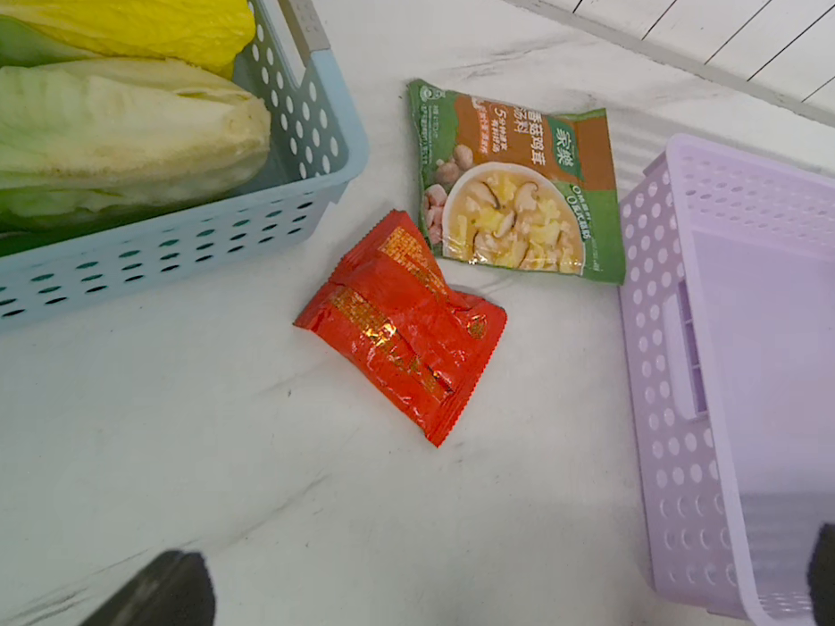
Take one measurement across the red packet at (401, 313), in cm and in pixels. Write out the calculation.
True span ≈ 9.7 cm
Opposite edges: (341, 261), (477, 379)
Span in pixels = √((477 - 341)² + (379 - 261)²) = 180 px
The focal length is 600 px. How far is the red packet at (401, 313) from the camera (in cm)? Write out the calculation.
Distance = focal length · true span / span in pixels = 600 · 9.7 / 180 = 32.3 cm
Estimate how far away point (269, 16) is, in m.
0.317
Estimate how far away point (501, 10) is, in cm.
47.6
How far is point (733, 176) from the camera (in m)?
0.409
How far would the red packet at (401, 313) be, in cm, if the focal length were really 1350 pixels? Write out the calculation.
Distance = focal length · true span / span in pixels = 1350 · 9.7 / 180 = 72.7 cm
